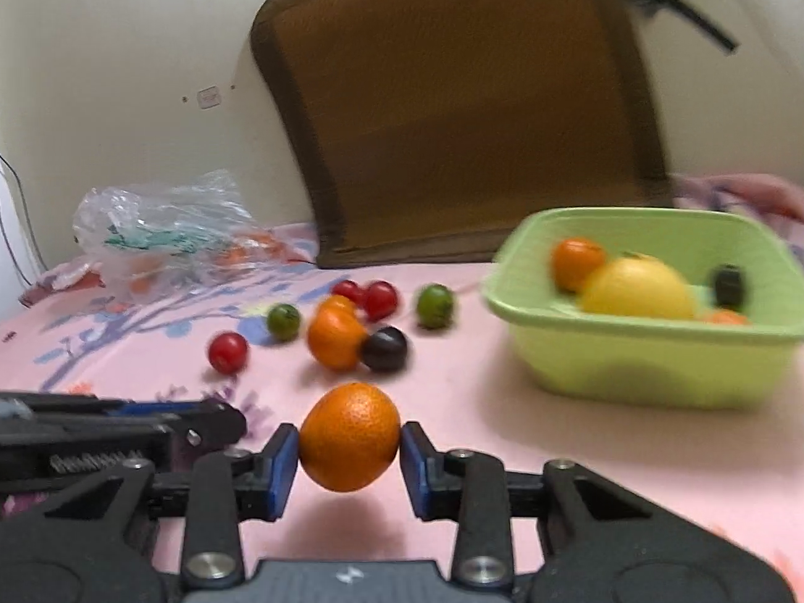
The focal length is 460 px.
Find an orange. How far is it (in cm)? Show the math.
Position in the image: (350, 437)
Endpoints: (313, 480), (387, 396)
Size in pixels = √((387 - 313)² + (480 - 396)²) = 112 px
True size ≈ 3.6 cm
Distance = focal length · true size / size in pixels = 460 · 3.6 / 112 = 14.8 cm
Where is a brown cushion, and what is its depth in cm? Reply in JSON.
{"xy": [457, 108], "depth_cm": 40.5}
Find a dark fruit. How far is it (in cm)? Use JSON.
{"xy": [728, 287], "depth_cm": 21.1}
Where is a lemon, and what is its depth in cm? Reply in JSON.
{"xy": [639, 291], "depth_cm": 17.5}
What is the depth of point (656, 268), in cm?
17.8
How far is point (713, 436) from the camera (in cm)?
15.4
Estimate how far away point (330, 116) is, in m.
0.463
